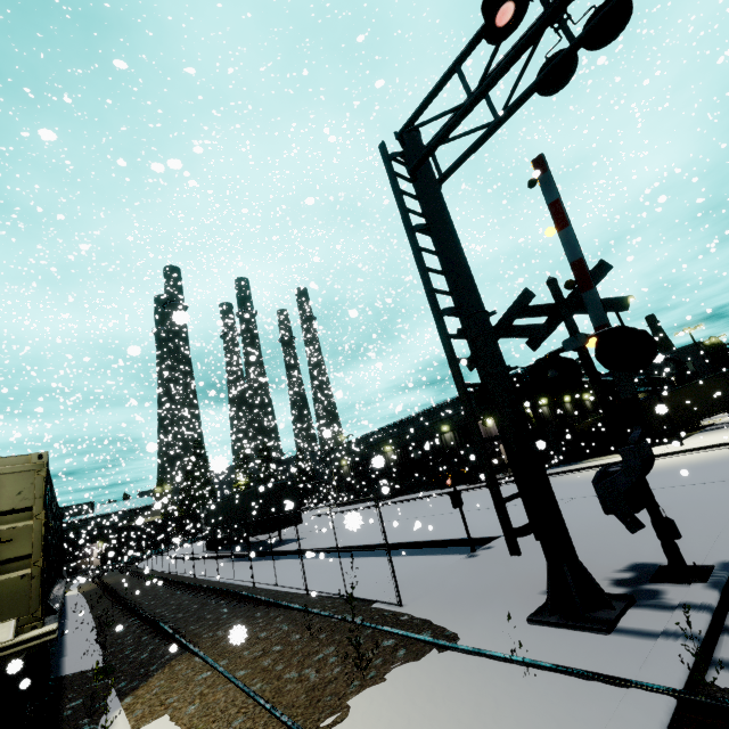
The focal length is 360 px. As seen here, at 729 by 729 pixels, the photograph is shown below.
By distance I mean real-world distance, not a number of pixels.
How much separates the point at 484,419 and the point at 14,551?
1241 inches

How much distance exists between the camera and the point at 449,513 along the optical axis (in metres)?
17.9

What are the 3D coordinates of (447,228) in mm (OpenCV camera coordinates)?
(1534, -2528, 6770)

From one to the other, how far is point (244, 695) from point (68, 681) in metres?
5.54

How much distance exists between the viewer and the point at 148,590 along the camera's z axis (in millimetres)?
17172

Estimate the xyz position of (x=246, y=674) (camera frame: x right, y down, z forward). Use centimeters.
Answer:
(-180, 473, 555)

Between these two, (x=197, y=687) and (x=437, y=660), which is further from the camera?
(x=197, y=687)

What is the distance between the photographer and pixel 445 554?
12.2m

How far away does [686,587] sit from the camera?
16.6ft

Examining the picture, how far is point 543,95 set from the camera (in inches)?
249

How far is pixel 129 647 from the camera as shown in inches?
350

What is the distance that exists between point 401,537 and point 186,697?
10374mm

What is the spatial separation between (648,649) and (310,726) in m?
3.76

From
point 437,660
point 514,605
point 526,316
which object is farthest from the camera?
point 526,316

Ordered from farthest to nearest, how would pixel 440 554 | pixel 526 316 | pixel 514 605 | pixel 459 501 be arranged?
pixel 440 554, pixel 459 501, pixel 526 316, pixel 514 605

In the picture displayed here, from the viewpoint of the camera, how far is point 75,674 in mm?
7867

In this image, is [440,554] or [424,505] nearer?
[440,554]

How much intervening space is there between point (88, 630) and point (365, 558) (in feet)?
31.5

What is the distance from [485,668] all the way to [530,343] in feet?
17.6

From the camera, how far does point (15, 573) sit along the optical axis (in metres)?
5.57

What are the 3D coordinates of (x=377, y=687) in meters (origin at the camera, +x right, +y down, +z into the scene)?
(0.16, 3.94, 4.45)

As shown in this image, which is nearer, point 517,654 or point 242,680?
point 517,654

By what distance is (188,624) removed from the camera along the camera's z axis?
373 inches
